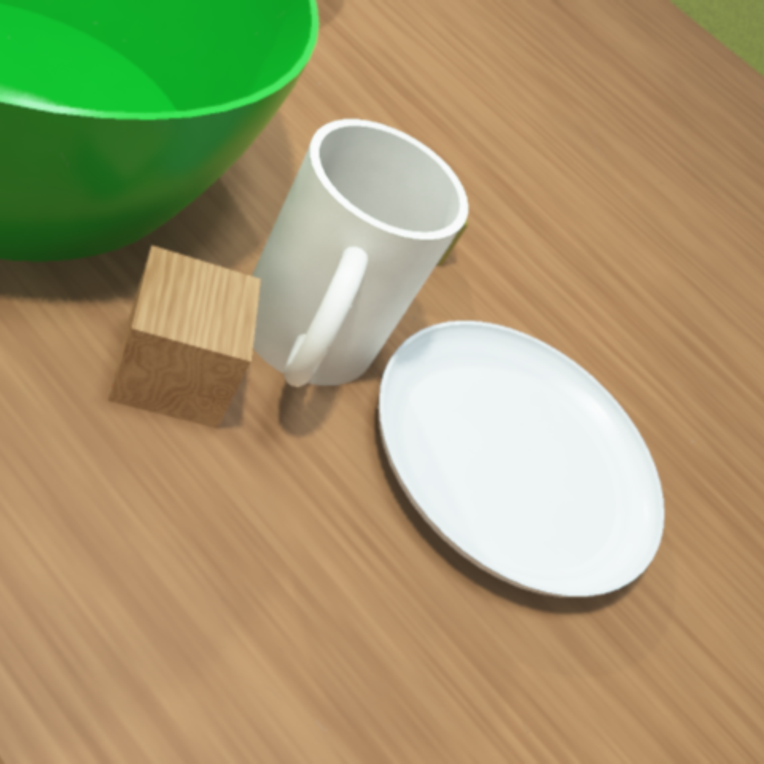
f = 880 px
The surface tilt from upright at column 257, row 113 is 6°.
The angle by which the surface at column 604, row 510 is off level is 0°.
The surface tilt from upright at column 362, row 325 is 0°.
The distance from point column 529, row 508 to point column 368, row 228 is 14.8 centimeters.
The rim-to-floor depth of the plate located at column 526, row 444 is 1.2 centimeters.
